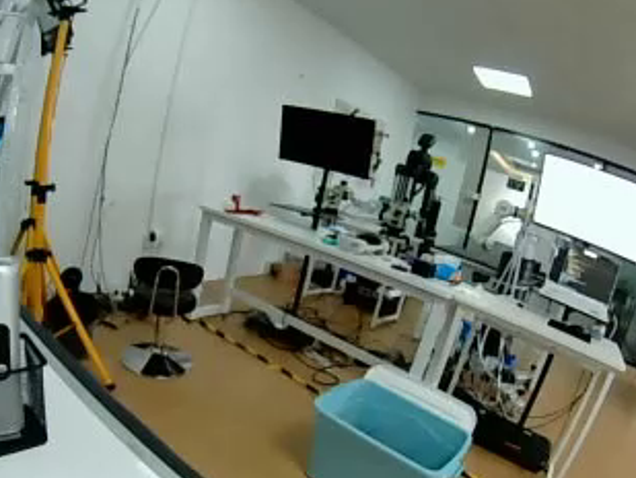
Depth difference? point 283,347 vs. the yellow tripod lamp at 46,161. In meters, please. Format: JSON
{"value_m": 0.97}
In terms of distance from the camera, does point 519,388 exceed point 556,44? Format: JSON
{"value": false}
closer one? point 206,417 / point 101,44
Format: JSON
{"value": "point 206,417"}
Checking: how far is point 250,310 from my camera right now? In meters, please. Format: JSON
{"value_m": 3.14}
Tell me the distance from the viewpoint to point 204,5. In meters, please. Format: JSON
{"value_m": 2.85}
